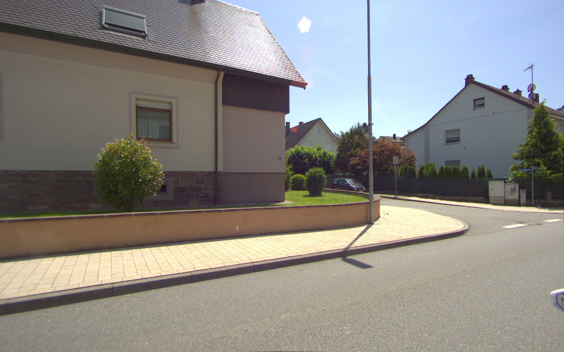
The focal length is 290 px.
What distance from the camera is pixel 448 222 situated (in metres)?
9.61

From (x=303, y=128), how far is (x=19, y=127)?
138 ft

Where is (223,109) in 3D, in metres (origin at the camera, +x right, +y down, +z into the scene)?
(-2.26, -2.45, 10.76)

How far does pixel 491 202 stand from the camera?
18474mm

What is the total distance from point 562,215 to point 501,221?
5.50m

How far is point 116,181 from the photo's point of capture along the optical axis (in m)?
6.46

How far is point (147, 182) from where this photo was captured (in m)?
6.96

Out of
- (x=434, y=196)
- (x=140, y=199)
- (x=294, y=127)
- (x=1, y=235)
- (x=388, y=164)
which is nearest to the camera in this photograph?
(x=1, y=235)

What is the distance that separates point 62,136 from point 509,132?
30.3 meters

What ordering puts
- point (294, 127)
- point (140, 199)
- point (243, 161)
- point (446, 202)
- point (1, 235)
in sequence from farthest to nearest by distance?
1. point (294, 127)
2. point (446, 202)
3. point (243, 161)
4. point (140, 199)
5. point (1, 235)

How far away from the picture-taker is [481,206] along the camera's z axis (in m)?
16.1

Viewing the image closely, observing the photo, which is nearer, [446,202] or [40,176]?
[40,176]

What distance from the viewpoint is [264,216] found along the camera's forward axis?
282 inches

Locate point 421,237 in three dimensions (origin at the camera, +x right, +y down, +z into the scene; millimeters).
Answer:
(3359, 1397, 7102)

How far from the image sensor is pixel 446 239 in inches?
288

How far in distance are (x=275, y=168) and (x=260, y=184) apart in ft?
3.02

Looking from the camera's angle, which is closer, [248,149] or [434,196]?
[248,149]

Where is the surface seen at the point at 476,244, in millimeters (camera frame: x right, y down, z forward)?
(4395, 1466, 6601)

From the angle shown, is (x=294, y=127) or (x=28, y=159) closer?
(x=28, y=159)

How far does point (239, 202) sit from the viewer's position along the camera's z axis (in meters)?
10.4

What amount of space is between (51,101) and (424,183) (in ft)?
73.7

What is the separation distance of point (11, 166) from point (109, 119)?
2.57 metres

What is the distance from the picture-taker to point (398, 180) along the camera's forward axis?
79.5ft
